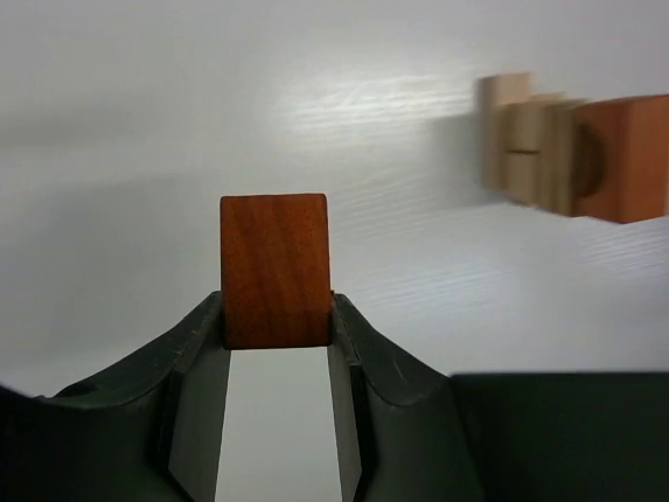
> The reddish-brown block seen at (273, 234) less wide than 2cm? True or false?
false
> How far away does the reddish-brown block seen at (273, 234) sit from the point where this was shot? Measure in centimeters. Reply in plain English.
That's 13.0cm.
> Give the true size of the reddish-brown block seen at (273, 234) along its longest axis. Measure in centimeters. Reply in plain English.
Around 4.3cm, longest side.
